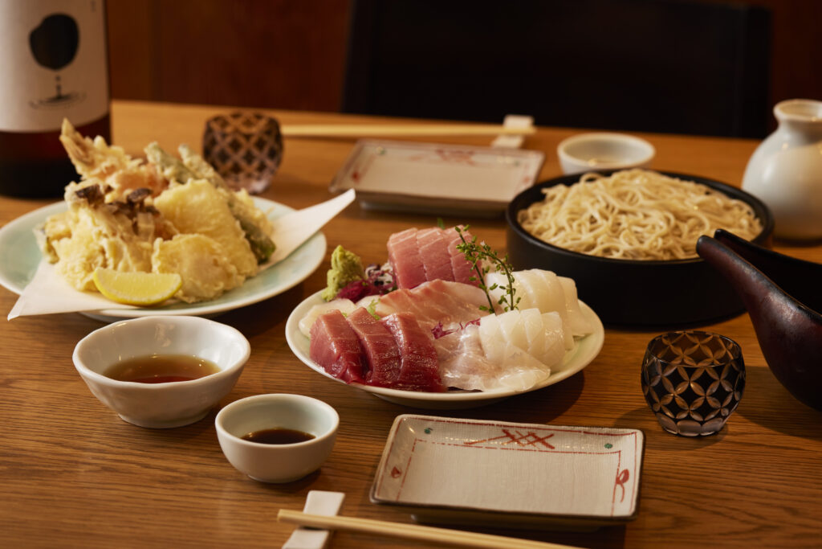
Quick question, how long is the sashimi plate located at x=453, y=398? Probably 189 millimeters.
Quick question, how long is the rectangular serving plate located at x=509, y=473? Probably 152 millimeters.
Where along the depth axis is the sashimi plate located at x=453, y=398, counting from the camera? I'd estimate 825 millimeters.
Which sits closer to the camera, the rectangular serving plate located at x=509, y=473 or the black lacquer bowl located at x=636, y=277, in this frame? The rectangular serving plate is closer.
